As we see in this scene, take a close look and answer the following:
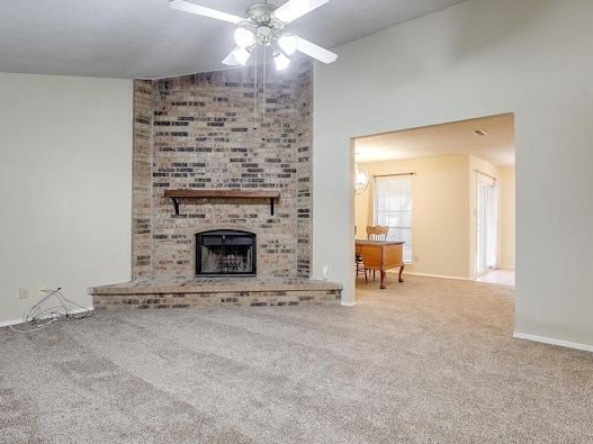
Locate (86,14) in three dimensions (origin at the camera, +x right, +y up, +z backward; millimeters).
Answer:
(-1726, 1716, -3124)

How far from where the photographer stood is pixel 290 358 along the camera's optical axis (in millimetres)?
2737

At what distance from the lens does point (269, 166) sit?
15.6 feet

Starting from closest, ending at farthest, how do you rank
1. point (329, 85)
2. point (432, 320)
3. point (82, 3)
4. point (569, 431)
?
1. point (569, 431)
2. point (82, 3)
3. point (432, 320)
4. point (329, 85)

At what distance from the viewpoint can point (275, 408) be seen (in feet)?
6.61

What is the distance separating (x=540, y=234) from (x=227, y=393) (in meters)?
2.74

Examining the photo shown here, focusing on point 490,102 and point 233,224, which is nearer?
point 490,102

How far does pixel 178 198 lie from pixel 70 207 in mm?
1154

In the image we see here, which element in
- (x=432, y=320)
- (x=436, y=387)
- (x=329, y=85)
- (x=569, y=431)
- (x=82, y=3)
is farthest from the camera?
(x=329, y=85)

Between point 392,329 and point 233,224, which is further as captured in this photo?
point 233,224

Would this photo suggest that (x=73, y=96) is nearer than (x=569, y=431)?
No

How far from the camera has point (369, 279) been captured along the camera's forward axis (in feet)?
20.7

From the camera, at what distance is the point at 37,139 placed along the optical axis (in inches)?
162

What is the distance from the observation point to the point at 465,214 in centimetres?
645

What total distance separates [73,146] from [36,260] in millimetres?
1306

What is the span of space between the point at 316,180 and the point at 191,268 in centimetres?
195

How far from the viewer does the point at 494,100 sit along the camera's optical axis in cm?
317

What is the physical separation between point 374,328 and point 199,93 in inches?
140

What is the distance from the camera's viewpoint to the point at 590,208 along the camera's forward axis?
2733mm

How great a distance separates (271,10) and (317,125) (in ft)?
7.31

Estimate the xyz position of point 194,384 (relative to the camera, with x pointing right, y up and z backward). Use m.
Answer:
(-0.64, -1.02, -2.33)

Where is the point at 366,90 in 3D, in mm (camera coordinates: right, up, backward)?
(797, 1491, -4105)

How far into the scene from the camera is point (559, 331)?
2874 mm
